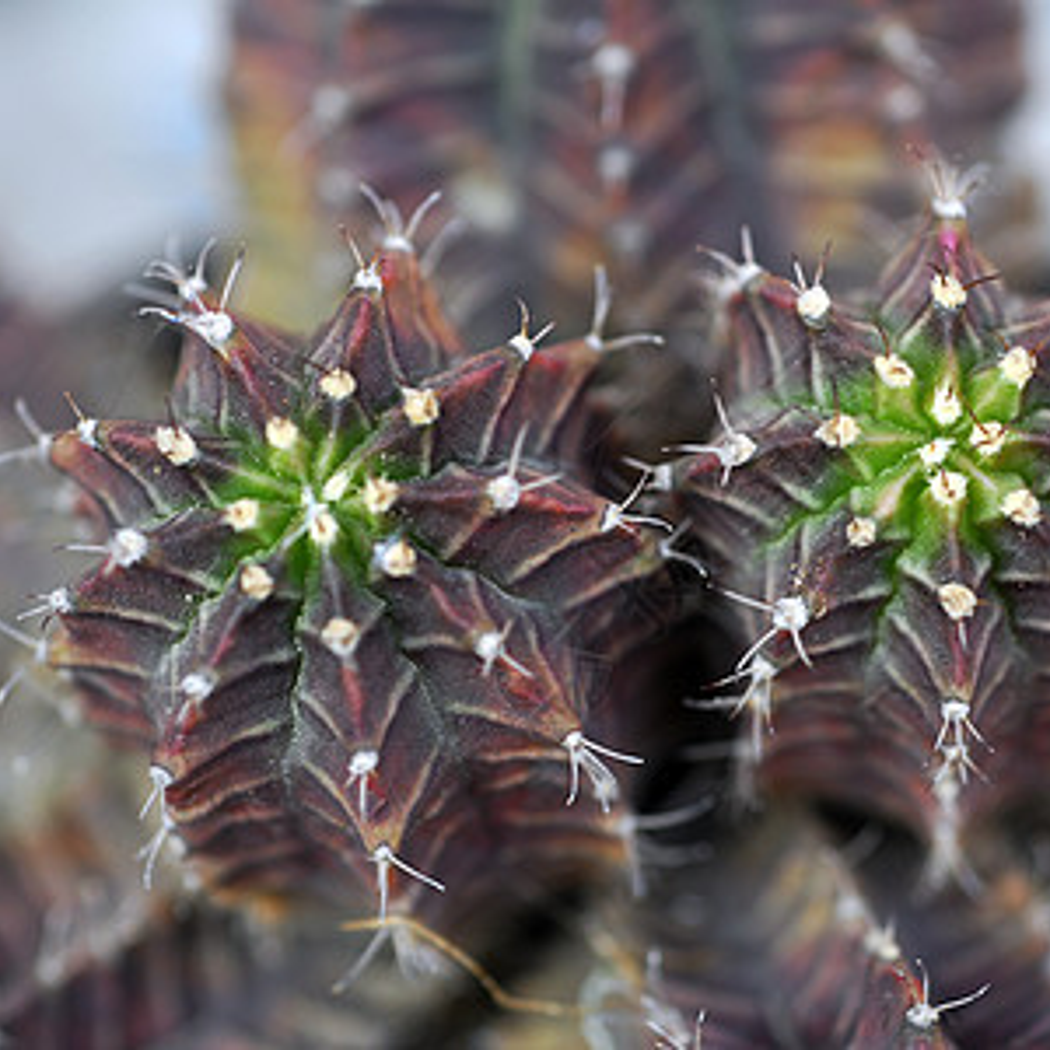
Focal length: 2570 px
<question>Wider than 7.8 cm? I mean the spiny plant crown at <362, 596>. Answer yes or no.</question>
<answer>No</answer>
<question>i need the depth for the spiny plant crown at <362, 596></question>
<answer>Close to 16.8 cm.</answer>
